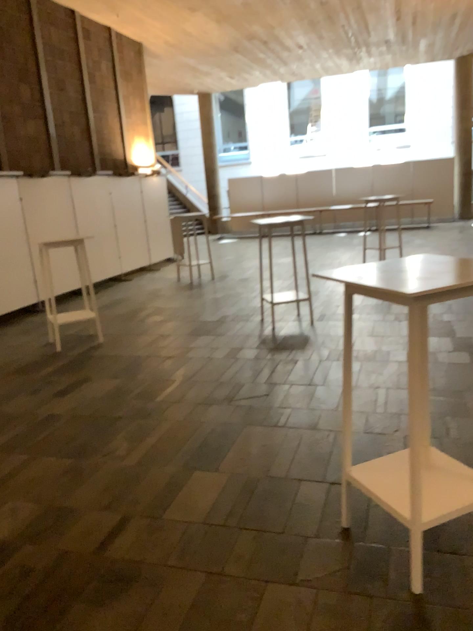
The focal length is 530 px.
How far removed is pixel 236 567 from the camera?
221 cm

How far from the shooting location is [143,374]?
4.64 meters

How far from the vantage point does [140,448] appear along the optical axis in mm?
3338

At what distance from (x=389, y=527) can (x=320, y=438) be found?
3.19ft

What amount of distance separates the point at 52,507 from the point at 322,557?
1430 mm

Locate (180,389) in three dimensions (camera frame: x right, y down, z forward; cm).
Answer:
(-45, 65, 427)

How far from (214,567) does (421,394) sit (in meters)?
1.13

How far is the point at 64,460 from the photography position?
326 centimetres

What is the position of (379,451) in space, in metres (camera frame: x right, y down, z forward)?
(0.82, 0.82, 3.05)

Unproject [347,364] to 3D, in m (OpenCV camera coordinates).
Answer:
(0.58, 0.29, 2.78)

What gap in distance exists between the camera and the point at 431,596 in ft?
6.57

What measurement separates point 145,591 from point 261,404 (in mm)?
1877

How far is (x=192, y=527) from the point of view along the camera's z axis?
250 centimetres

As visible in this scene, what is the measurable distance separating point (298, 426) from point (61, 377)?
7.58ft

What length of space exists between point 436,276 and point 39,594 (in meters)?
2.00

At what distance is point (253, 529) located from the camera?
96.2 inches

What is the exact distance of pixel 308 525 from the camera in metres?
2.45

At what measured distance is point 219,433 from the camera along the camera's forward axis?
11.3 feet
